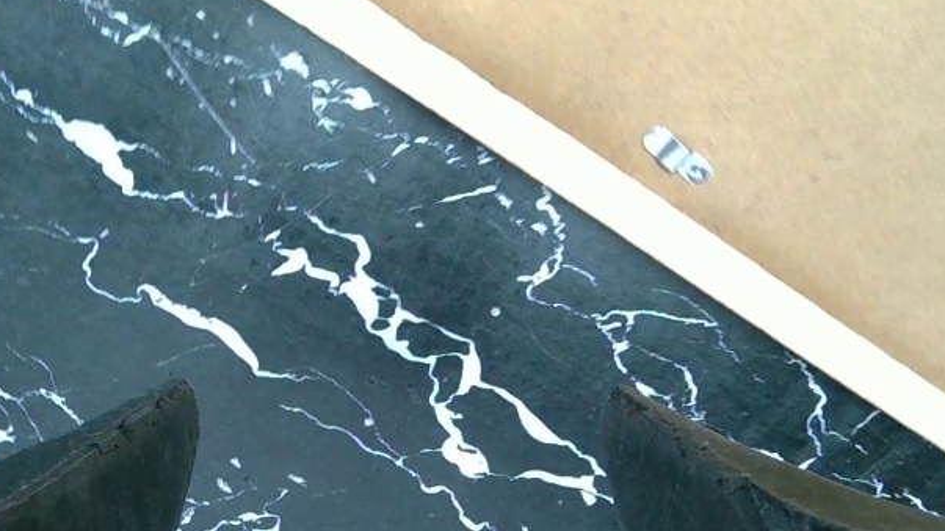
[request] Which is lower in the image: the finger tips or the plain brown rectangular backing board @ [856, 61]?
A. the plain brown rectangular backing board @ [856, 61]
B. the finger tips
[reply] B
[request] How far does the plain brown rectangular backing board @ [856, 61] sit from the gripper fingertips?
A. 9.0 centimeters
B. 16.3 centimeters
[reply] B
